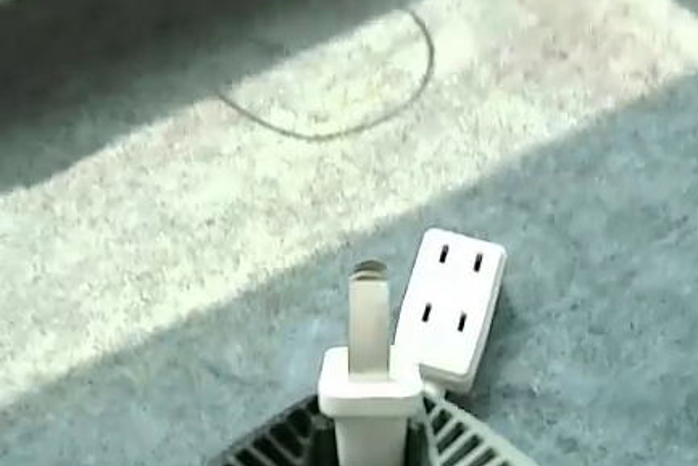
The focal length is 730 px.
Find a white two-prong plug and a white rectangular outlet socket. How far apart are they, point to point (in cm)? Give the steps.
White two-prong plug: pixel (374, 411), depth ~ 11.6 cm
White rectangular outlet socket: pixel (450, 312), depth ~ 24.0 cm
Offset across the image ~ 2.6 cm
Depth offset = 24.0 - 11.6 = 12.4 cm
Total distance = sqrt(offset across the image**2 + depth offset**2) = sqrt(2.6**2 + 12.4**2) = 12.7 cm
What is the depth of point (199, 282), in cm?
27.8
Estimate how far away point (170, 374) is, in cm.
25.8
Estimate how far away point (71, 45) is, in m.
0.353
